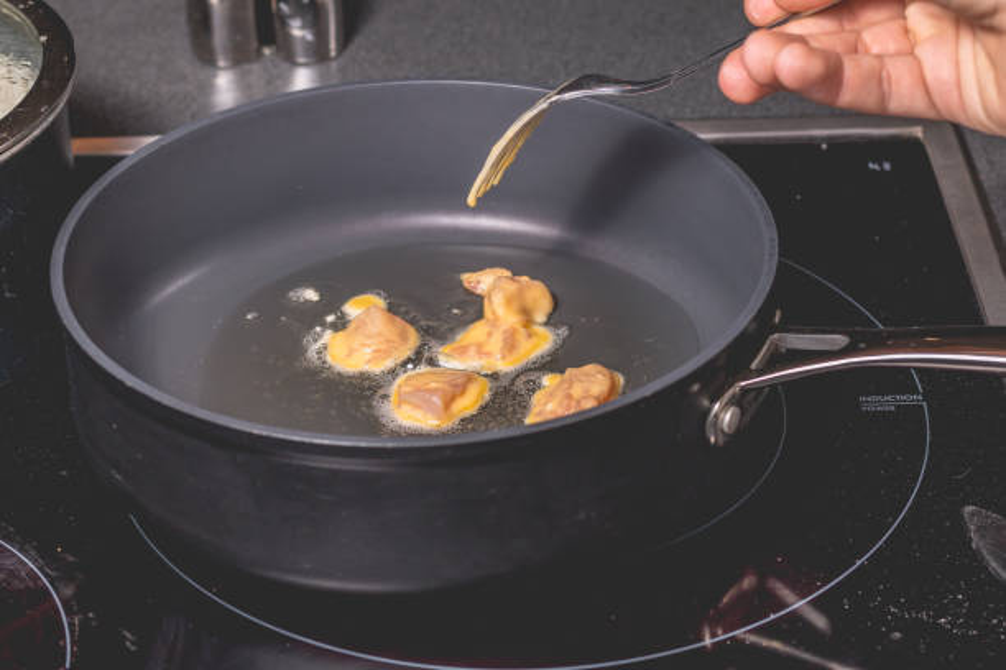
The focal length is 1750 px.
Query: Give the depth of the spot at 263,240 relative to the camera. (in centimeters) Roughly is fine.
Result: 91 centimeters
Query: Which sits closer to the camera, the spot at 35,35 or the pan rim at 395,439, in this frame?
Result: The pan rim at 395,439
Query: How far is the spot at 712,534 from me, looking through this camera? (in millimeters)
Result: 744 millimeters
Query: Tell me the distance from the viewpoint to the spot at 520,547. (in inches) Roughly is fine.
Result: 26 inches
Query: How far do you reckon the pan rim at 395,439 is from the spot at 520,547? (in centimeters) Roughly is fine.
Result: 7 centimeters
